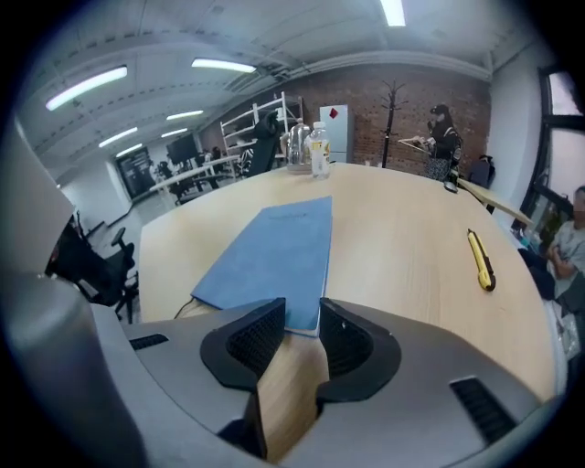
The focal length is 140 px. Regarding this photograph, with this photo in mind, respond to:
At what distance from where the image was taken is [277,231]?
18.3 cm

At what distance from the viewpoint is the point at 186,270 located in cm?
16.4

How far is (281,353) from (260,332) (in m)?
0.040

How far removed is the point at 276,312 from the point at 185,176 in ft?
7.227

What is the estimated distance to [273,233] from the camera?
0.181m

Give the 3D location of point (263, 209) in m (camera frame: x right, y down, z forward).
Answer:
(-0.072, -0.049, 0.277)

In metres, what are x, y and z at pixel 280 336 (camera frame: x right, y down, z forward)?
(-0.015, 0.083, 0.095)

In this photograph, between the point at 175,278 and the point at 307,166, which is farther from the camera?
the point at 307,166

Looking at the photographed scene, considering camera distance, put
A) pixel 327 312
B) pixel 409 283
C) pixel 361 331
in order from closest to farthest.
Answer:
pixel 361 331
pixel 327 312
pixel 409 283

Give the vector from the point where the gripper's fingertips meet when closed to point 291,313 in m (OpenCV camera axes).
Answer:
(0.000, 0.023, 0.011)

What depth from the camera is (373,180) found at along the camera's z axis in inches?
16.97

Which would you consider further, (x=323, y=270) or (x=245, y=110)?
(x=245, y=110)

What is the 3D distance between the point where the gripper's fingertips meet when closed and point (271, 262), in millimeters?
49

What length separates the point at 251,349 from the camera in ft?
0.209

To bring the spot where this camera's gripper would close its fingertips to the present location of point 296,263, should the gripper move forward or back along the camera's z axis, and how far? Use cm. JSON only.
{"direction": "forward", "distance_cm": 3.6}

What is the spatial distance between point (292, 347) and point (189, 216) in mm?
396

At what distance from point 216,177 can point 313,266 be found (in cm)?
122.6

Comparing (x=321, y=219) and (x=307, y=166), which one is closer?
(x=321, y=219)

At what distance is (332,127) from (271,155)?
2.162m

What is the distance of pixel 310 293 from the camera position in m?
0.121

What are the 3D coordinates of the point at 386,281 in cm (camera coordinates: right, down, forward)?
(9.6, 5.3, 13.1)

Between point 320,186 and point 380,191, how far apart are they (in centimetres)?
17.4

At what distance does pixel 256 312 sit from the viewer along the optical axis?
0.260 feet

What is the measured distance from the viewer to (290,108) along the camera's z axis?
8.886ft

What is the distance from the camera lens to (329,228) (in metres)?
0.189

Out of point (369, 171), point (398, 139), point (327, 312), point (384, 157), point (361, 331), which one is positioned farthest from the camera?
point (398, 139)

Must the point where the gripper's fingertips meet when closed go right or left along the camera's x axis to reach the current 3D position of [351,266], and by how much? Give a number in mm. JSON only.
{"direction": "right", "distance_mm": 70}
